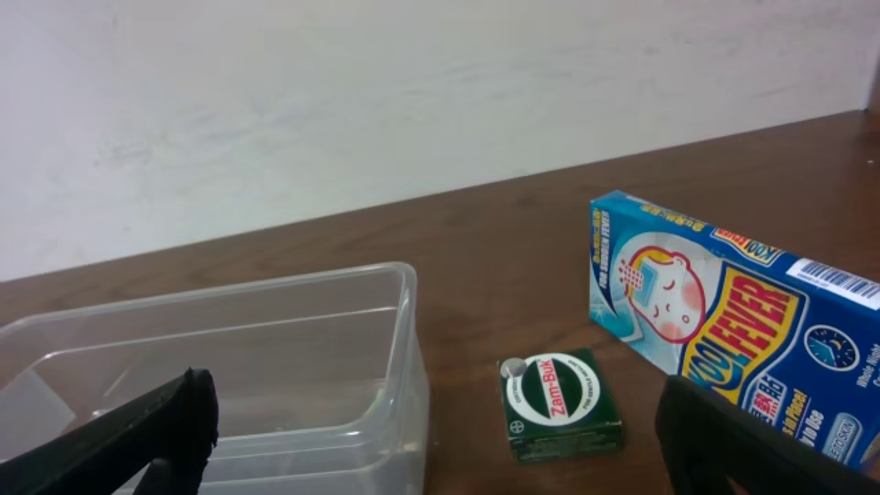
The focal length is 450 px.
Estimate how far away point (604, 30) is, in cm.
50.7
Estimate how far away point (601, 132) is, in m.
0.564
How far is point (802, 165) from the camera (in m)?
0.492
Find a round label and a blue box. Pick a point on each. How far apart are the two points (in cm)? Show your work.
Round label: pixel (552, 392), depth ≈ 26.9 cm
Blue box: pixel (752, 321), depth ≈ 22.5 cm
Offset in the image plane ≈ 10.4 cm
Depth offset = 26.9 - 22.5 = 4.4 cm
Total distance = √(offset in the image plane² + depth offset²) = √(10.4² + 4.4²) = 11.3 cm
